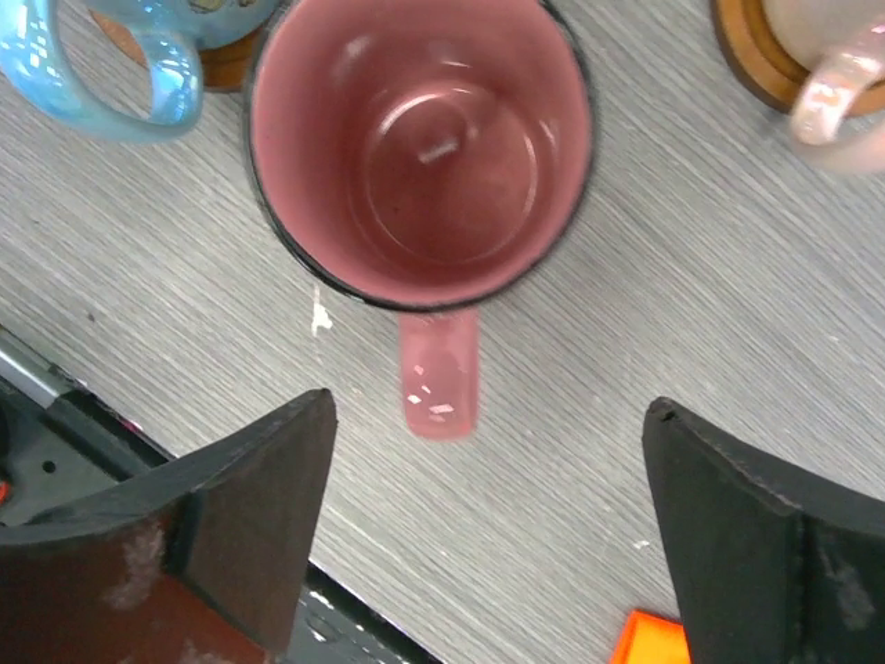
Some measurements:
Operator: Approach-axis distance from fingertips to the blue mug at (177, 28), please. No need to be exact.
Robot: 15 cm from the fingertips.
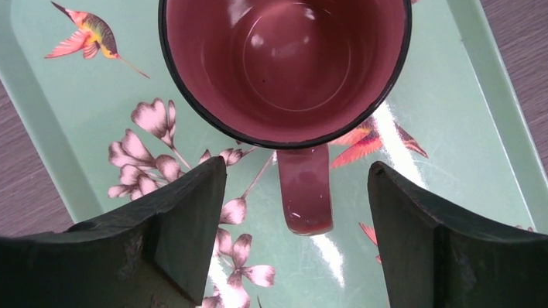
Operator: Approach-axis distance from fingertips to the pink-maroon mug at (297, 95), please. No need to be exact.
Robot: 7 cm from the fingertips.
